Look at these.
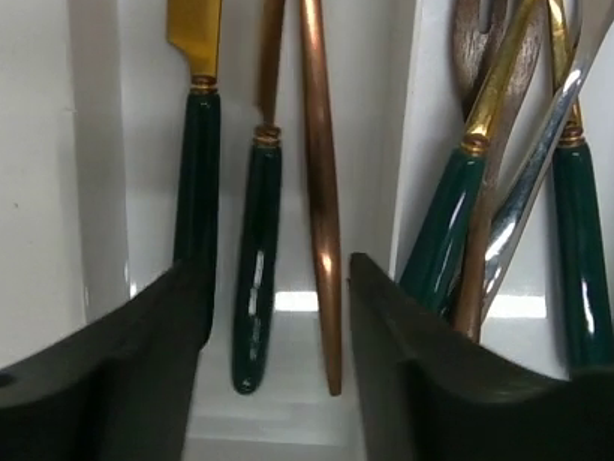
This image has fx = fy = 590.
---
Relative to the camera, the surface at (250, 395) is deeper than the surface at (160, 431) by 9.9 centimeters.
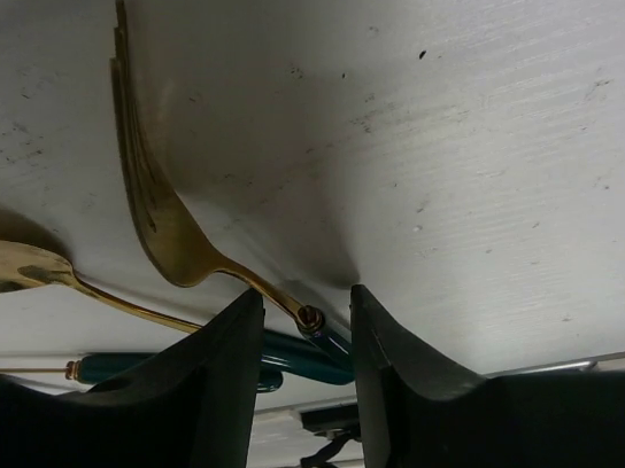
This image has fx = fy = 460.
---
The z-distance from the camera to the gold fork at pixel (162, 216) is 10.4 centimeters.
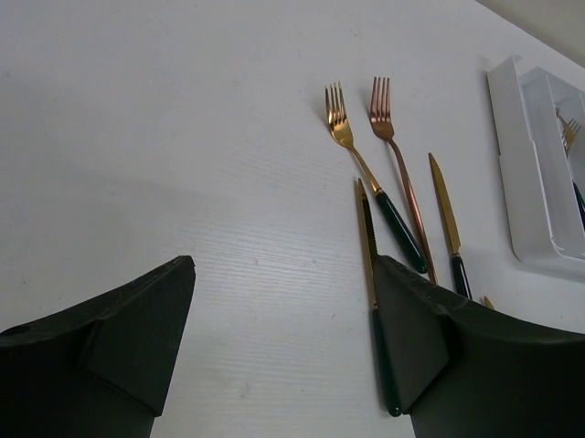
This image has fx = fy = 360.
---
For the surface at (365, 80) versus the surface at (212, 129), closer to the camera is the surface at (212, 129).
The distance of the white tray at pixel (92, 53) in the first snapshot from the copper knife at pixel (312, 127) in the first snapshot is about 6.7 centimeters.
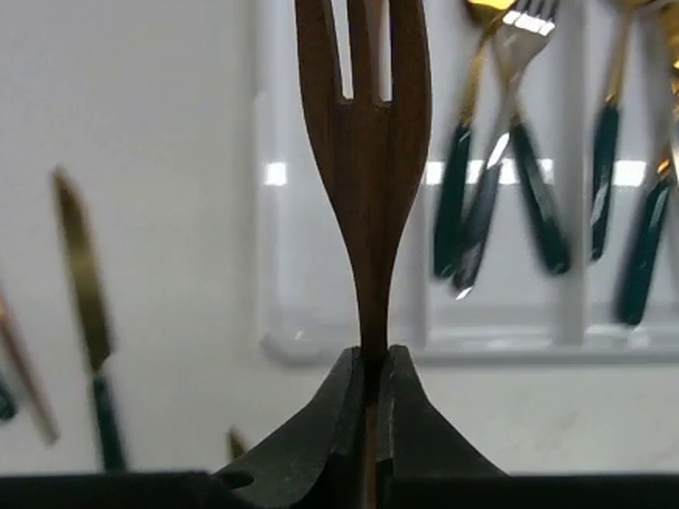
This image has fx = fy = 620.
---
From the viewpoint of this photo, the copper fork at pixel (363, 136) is 12.5 centimeters away.
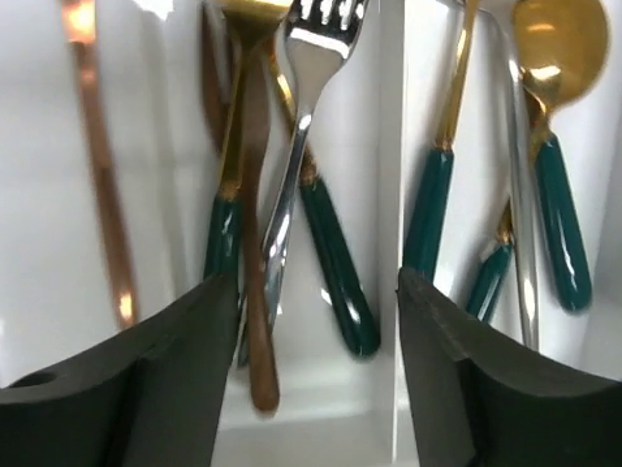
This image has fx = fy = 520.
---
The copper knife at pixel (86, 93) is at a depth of 17.6 centimeters.
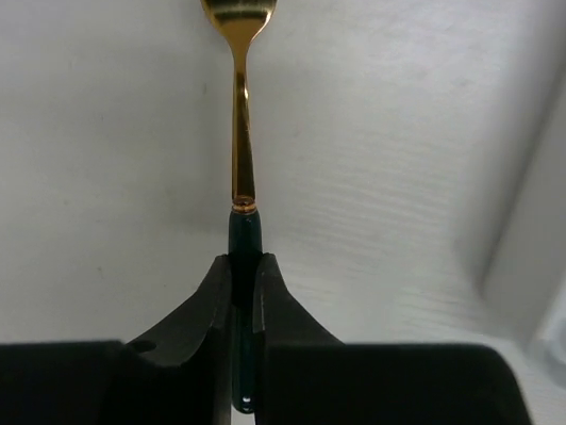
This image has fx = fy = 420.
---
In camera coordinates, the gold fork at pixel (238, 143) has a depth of 14.7 centimeters.
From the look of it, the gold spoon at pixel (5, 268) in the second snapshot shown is 11.5 centimeters from the camera.
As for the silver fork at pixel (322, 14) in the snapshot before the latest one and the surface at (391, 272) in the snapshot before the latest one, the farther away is the surface at (391, 272) in the snapshot before the latest one.
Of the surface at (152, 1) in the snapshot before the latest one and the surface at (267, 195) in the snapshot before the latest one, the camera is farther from the surface at (267, 195) in the snapshot before the latest one.
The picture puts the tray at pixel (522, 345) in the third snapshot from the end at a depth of 32.8 centimeters.
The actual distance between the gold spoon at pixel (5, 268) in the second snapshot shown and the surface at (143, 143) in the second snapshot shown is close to 5.8 centimeters.
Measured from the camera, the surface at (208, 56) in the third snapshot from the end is 34.0 centimeters away.
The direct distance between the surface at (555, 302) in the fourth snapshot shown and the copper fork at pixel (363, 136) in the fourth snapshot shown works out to 23.7 centimeters.
